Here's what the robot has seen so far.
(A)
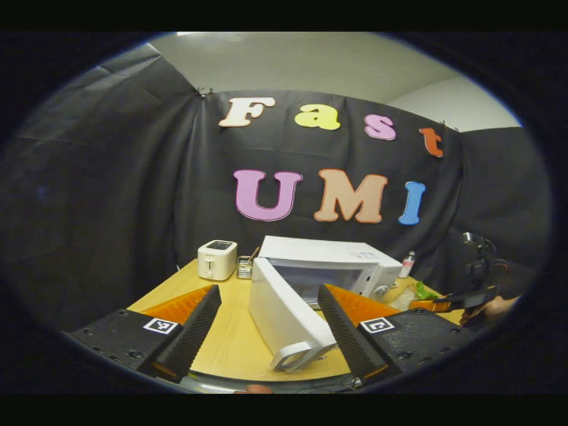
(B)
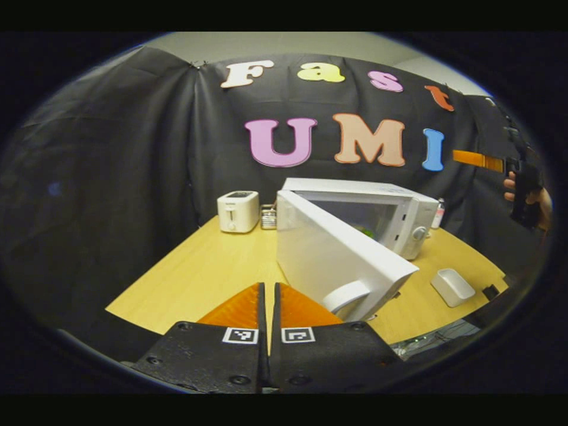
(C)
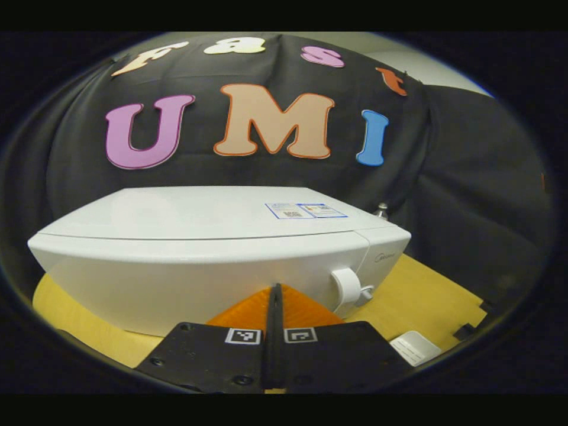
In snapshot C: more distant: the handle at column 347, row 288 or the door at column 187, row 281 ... the handle
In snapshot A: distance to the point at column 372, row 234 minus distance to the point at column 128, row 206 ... 31.1 cm
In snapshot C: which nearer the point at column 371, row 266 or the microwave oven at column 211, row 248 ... the microwave oven at column 211, row 248
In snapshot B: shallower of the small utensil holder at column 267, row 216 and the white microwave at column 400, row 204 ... the white microwave
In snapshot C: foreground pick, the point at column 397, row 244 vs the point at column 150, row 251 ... the point at column 150, row 251
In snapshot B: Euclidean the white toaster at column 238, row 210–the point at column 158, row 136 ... 52.2 cm
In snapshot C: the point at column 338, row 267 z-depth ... 15.3 cm
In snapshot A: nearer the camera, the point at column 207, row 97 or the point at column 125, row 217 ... the point at column 125, row 217
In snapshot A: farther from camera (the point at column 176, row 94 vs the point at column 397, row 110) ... the point at column 397, row 110
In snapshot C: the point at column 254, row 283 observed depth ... 12.6 cm
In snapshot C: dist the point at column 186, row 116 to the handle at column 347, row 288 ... 56.1 cm
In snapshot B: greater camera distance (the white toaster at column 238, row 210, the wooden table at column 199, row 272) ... the white toaster
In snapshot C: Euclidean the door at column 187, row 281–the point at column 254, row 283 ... 4.8 cm
